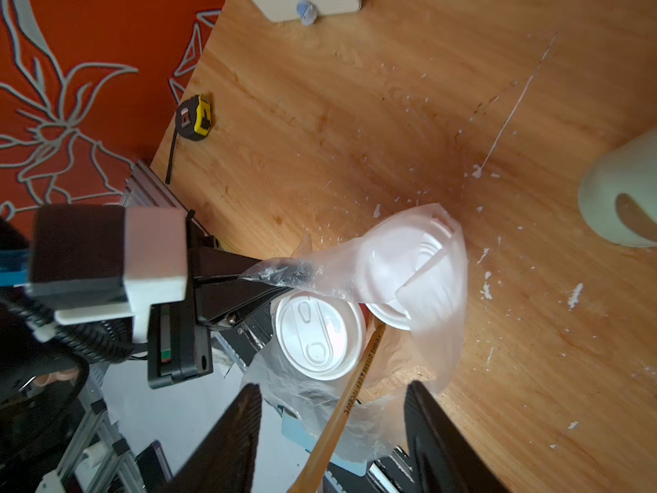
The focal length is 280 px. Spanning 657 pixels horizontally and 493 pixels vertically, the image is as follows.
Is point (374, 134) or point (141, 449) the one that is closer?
point (374, 134)

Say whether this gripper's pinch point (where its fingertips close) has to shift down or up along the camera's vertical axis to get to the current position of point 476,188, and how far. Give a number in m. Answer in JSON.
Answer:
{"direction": "up", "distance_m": 0.120}

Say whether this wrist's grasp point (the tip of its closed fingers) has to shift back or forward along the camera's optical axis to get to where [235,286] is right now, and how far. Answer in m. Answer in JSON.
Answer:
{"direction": "forward", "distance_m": 0.106}

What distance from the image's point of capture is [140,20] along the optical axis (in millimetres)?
503

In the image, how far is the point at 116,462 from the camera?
2.150 ft

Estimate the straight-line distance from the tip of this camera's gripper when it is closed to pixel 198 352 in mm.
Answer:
114

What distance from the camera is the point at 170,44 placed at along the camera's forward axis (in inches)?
22.03

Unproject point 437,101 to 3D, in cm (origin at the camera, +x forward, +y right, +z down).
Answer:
(37.7, 15.2, -18.8)

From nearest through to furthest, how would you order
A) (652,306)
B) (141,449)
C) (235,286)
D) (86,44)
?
(235,286) < (652,306) < (86,44) < (141,449)

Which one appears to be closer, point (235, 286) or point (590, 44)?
point (235, 286)

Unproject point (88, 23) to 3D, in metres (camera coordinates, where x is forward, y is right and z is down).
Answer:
(0.457, -0.396, -0.345)

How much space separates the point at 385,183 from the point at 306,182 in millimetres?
135

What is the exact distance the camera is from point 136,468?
0.637m

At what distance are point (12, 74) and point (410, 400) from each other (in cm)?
68.0

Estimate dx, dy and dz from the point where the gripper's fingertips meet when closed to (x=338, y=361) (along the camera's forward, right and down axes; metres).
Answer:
(0.139, 0.006, 0.042)

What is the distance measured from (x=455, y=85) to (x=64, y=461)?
3.893ft

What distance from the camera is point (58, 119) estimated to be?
50.1 cm

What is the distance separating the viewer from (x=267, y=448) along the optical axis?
1.625 ft

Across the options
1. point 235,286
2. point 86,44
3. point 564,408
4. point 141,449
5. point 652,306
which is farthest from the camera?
point 141,449

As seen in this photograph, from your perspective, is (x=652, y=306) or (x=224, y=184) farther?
(x=224, y=184)

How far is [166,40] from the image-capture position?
0.553m

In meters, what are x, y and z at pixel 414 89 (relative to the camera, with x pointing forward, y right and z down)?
(0.390, 0.124, -0.211)

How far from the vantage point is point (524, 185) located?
336 millimetres

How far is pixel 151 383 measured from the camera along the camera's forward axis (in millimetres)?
165

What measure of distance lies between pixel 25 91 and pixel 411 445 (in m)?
0.693

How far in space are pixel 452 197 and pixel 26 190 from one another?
0.752 meters

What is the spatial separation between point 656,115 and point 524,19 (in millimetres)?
178
